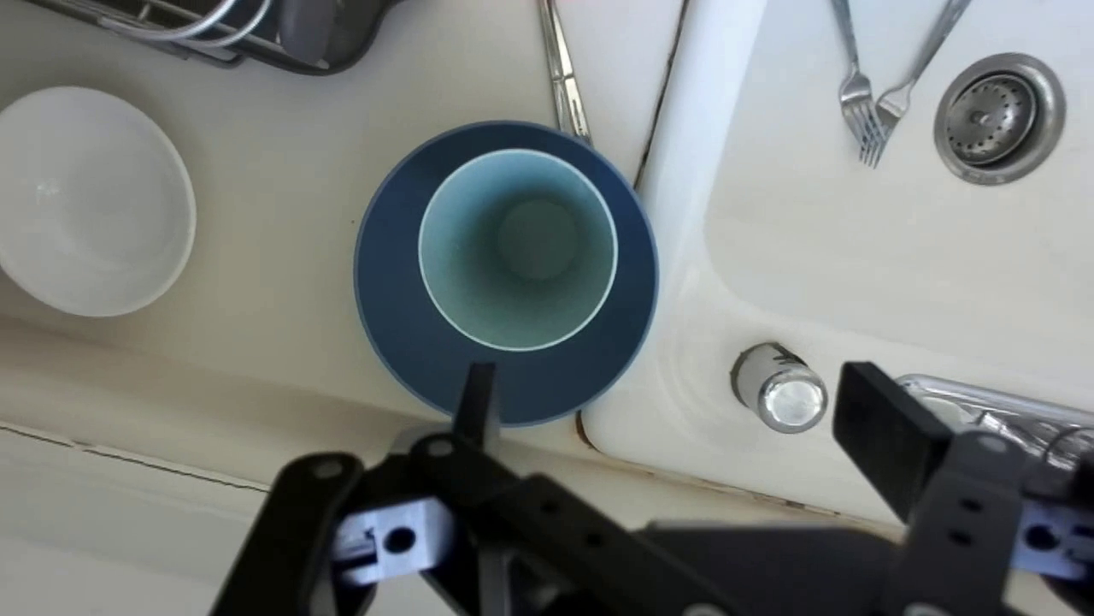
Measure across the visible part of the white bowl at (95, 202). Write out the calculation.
Physical size ≈ 13.7 cm
Edge pixels: (98, 91), (98, 316)
Size in pixels = 316 - 91 = 225 px
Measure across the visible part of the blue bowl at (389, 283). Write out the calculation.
Physical size ≈ 17.3 cm
Edge pixels: (357, 239), (655, 304)
Size in pixels = √((655 - 357)² + (304 - 239)²) = 305 px
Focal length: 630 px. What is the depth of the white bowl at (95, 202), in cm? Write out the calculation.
Distance from the camera = focal length · physical size / size in pixels = 630 · 13.7 / 225 = 38.4 cm
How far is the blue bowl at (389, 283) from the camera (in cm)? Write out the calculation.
Distance from the camera = focal length · physical size / size in pixels = 630 · 17.3 / 305 = 35.7 cm
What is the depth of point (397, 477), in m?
0.113
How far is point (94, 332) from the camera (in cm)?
41.6
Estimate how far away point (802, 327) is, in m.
0.405
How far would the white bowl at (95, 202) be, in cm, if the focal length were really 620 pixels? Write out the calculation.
Distance from the camera = focal length · physical size / size in pixels = 620 · 13.7 / 225 = 37.8 cm
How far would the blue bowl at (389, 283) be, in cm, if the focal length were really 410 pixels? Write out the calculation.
Distance from the camera = focal length · physical size / size in pixels = 410 · 17.3 / 305 = 23.3 cm
